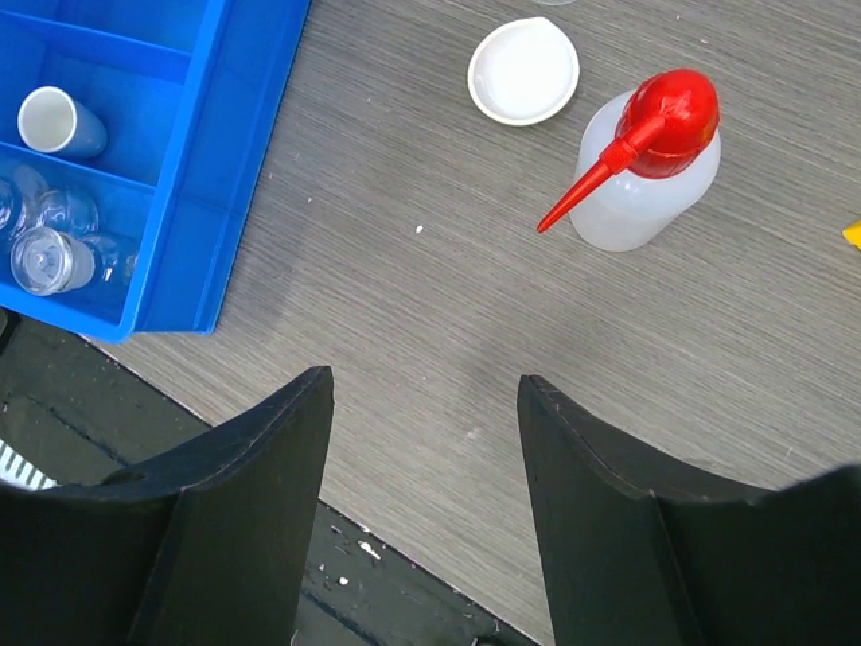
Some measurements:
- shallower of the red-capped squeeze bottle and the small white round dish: The red-capped squeeze bottle.
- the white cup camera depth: 355 mm.
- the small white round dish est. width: 65 mm.
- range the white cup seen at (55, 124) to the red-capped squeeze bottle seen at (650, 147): 381 mm.
